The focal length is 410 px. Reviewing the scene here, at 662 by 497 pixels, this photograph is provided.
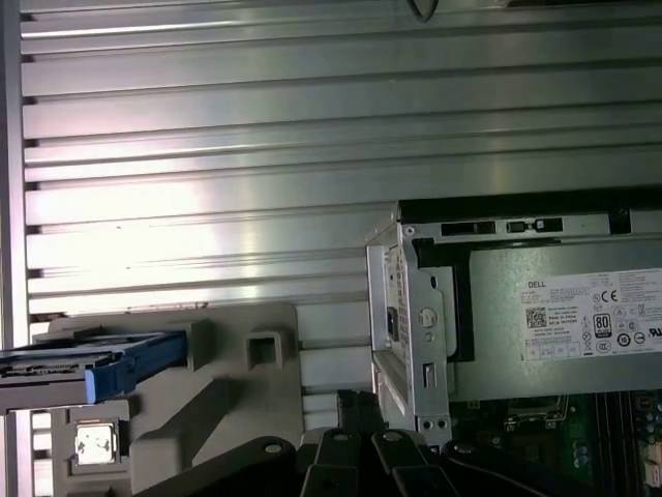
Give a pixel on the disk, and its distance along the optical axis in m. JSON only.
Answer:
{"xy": [78, 369], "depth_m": 0.208}

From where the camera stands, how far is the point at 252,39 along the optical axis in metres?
0.378

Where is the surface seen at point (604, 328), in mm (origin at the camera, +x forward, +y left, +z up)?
(207, -140, -38)

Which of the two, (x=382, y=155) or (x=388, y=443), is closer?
(x=388, y=443)

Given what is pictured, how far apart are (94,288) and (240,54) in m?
0.251

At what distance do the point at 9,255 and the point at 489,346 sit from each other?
0.405 meters

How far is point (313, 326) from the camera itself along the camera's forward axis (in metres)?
0.363

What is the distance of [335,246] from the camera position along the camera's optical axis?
367mm

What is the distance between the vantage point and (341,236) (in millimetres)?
368

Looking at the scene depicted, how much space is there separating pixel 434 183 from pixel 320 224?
0.110 m

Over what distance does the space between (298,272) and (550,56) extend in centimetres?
30.9

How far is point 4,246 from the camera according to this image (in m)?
0.365

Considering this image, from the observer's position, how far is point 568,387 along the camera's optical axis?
0.675 feet

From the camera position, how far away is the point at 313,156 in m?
0.372

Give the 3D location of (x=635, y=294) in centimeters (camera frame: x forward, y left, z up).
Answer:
(20.8, -15.6, -2.1)

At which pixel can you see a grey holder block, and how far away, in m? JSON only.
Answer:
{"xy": [222, 398], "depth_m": 0.339}

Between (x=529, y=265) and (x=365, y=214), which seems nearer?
(x=529, y=265)

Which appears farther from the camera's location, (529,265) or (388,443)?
(529,265)

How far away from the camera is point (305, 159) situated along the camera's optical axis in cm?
37.2
